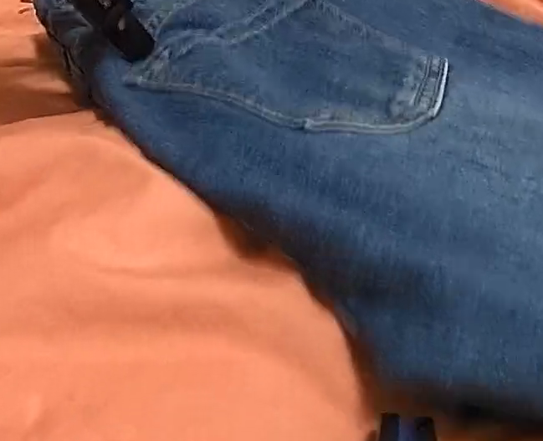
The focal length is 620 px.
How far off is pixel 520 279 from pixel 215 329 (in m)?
0.088

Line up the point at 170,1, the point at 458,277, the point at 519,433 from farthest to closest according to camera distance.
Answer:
the point at 170,1
the point at 458,277
the point at 519,433

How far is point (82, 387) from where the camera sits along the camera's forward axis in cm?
15.0

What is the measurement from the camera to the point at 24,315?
169mm

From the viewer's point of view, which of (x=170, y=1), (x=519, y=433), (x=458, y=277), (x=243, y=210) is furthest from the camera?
(x=170, y=1)

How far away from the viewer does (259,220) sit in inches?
7.83

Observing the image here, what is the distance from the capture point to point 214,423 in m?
0.143

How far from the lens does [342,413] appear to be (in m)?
0.149

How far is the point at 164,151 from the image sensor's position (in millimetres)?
231

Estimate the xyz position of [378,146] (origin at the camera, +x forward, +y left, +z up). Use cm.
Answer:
(23.0, -3.9, 2.8)

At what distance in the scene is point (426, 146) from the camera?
0.232m

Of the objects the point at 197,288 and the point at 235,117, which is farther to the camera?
the point at 235,117

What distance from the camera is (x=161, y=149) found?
0.766 ft

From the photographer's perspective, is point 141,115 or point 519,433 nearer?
point 519,433

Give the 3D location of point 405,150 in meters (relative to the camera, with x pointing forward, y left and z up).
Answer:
(0.227, -0.049, 0.026)

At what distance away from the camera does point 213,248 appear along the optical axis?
19.5cm

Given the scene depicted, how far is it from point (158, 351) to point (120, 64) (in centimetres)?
16.6

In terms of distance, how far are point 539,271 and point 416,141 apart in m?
0.082

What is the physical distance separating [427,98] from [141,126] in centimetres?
12.4

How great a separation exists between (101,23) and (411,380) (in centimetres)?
20.9

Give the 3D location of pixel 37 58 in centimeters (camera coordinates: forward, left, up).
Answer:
(34.0, 14.0, 9.5)

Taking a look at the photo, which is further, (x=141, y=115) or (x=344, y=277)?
(x=141, y=115)
